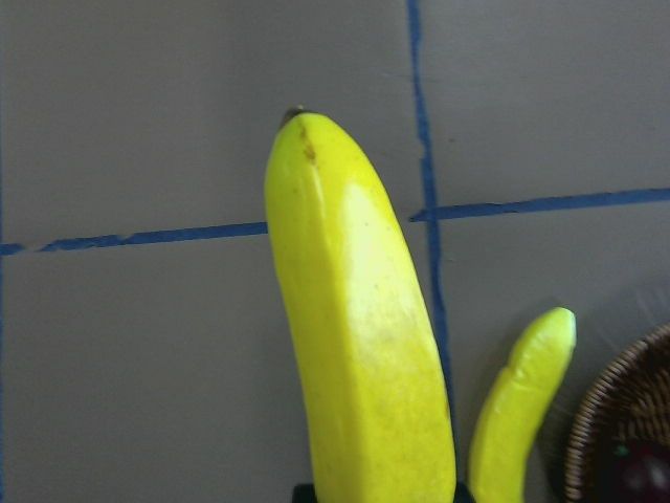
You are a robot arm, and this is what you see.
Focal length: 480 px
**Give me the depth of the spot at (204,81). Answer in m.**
approximately 0.425 m

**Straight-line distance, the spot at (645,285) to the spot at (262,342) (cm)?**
approximately 29.6 cm

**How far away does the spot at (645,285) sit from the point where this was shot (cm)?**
approximately 35.4 cm

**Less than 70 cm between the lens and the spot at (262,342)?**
yep

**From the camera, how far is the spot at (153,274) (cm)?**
approximately 42.0 cm

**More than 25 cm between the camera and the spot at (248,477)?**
yep

